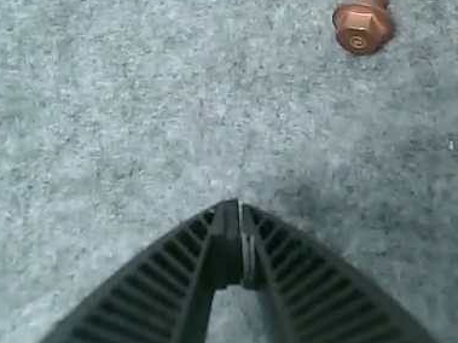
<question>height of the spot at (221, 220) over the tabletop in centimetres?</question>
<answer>5.0 cm</answer>
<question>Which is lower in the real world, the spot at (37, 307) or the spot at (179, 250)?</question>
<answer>The spot at (37, 307)</answer>
